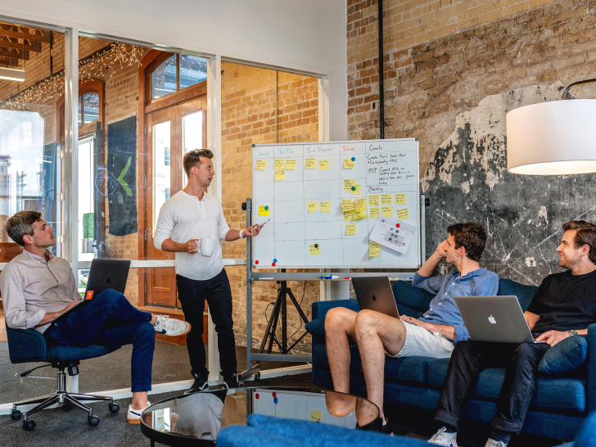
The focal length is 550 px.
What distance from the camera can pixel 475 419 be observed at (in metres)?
2.80

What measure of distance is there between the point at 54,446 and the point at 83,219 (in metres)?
1.60

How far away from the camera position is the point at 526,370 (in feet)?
8.46

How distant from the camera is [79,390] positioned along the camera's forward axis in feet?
12.9

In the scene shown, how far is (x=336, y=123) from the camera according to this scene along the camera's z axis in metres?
5.20

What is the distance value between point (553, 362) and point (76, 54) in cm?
357

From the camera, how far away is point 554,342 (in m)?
2.75

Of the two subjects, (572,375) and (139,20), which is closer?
(572,375)

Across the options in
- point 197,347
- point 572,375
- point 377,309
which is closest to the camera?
point 572,375

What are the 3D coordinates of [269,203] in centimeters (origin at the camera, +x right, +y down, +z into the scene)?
(-22, -16, 441)

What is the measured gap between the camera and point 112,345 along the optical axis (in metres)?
3.41

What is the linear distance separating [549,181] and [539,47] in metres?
0.93

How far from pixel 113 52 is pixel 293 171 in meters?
1.62

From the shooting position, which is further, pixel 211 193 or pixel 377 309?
pixel 211 193

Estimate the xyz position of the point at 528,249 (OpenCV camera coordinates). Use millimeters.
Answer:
(1578, 177, 3797)

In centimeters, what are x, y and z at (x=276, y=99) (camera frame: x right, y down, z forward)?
(-21, -118, 527)

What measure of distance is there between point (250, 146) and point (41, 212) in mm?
2114

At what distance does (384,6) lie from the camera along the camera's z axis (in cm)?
495

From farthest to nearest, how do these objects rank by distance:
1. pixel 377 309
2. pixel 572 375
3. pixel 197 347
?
pixel 197 347 → pixel 377 309 → pixel 572 375

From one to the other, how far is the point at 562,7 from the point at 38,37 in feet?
11.7

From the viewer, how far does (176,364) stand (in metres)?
4.60

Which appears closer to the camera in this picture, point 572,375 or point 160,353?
point 572,375

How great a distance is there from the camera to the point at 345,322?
3221mm
